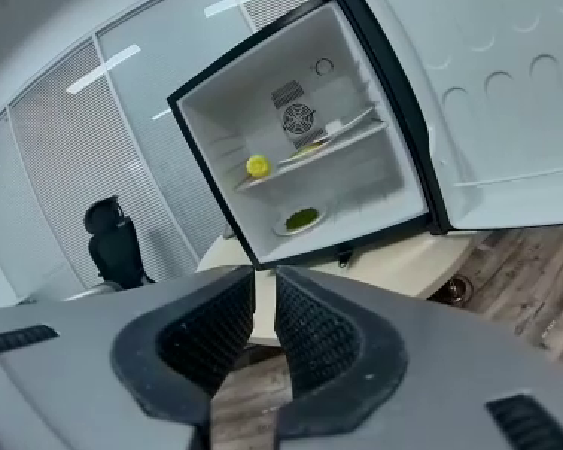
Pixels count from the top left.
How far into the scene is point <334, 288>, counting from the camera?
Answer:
I'd estimate 9.5 cm.
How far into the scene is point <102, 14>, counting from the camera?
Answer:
I'd estimate 88.5 cm.
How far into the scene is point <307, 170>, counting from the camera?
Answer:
I'd estimate 60.8 cm.
